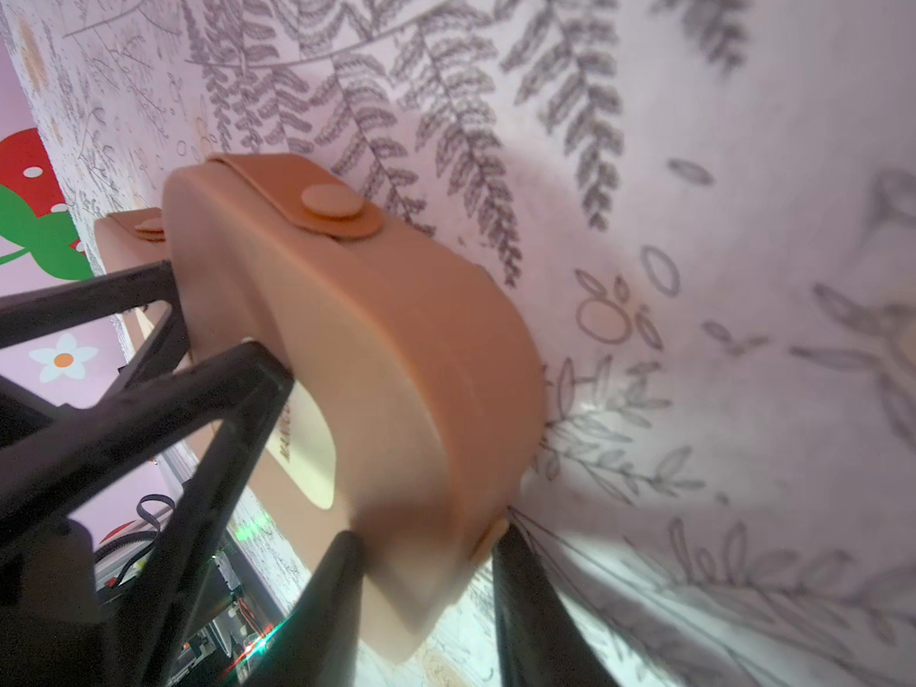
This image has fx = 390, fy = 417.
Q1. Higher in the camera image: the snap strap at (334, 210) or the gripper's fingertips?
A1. the snap strap at (334, 210)

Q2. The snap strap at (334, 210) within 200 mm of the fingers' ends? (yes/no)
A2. yes

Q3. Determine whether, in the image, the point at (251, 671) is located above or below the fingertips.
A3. below

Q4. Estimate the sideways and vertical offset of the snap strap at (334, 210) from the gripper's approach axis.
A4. 19 mm to the left and 73 mm up

